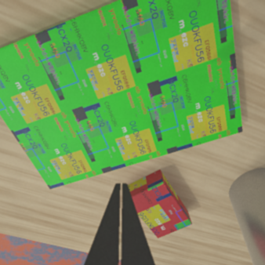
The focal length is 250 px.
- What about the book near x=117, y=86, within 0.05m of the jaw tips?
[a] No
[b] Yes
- a
